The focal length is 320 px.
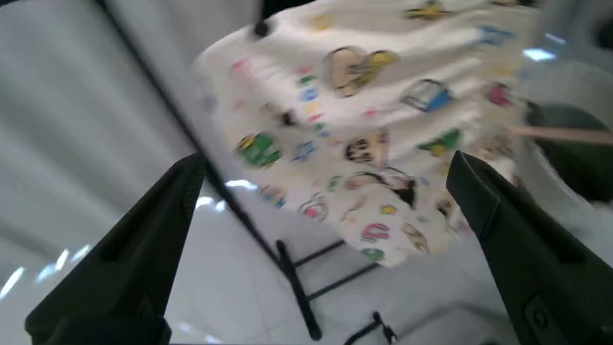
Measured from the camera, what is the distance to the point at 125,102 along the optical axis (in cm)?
107.4

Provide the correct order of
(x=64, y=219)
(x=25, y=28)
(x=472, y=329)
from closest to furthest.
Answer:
(x=25, y=28)
(x=472, y=329)
(x=64, y=219)

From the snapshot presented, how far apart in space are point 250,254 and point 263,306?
225 millimetres

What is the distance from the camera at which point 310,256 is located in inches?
50.67

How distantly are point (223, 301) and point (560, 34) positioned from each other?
195.2cm

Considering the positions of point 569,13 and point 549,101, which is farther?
point 569,13

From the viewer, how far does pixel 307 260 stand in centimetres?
127.8

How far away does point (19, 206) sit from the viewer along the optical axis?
3.899 ft

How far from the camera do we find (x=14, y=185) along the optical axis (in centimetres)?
111.9

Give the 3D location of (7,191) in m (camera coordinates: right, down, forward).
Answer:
(-1.073, 0.068, 1.127)

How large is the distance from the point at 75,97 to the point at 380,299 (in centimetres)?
121.5

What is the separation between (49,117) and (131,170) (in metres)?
0.334

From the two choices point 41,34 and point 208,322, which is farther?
point 208,322

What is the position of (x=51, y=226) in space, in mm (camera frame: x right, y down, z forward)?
(-1060, 223, 1308)

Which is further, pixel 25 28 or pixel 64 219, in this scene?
pixel 64 219

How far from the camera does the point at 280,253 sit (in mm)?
1300

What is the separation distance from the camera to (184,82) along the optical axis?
1100mm

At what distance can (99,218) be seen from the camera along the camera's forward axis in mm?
1354

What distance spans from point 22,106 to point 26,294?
0.944 m

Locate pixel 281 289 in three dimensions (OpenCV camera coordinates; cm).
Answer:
(-9.5, 44.6, 122.5)

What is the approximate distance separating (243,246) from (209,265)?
0.163m

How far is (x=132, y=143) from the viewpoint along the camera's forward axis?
119.3cm

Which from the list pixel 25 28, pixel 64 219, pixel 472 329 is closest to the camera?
pixel 25 28
